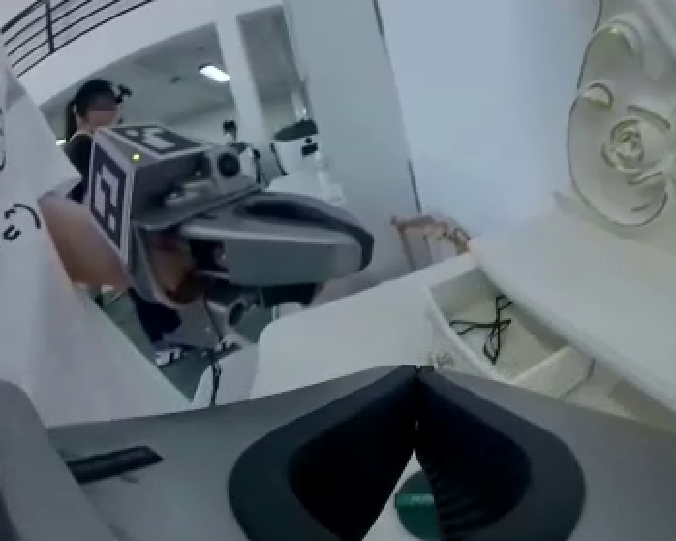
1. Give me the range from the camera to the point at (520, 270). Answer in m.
0.221 metres
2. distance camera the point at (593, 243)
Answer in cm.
20.8 centimetres
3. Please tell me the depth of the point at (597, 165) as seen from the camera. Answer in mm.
189 millimetres
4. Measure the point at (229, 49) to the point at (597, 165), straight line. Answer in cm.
340.5 centimetres
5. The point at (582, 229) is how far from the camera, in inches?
9.1 inches
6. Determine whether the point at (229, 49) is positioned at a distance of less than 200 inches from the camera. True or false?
True
